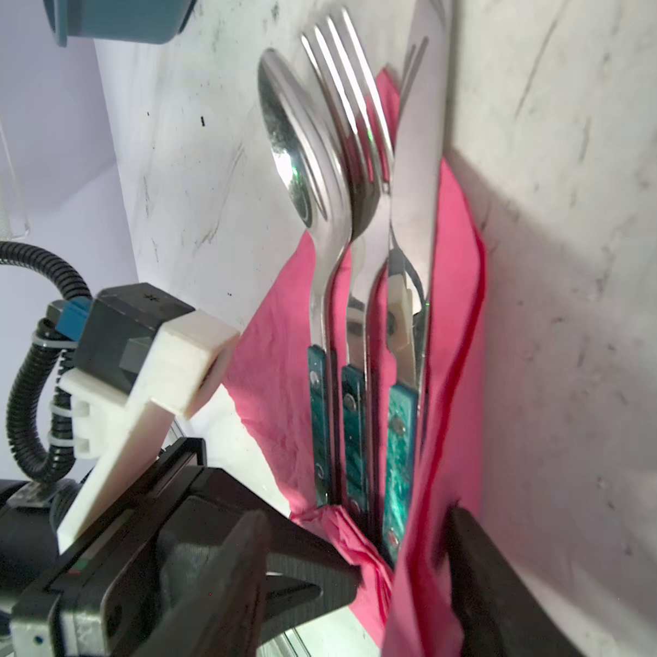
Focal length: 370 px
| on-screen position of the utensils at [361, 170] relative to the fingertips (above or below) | above |
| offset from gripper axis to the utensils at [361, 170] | 0.2 inches to the right, 2.9 inches up |
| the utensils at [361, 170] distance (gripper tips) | 3.8 inches |
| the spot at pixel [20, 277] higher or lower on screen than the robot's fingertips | higher |
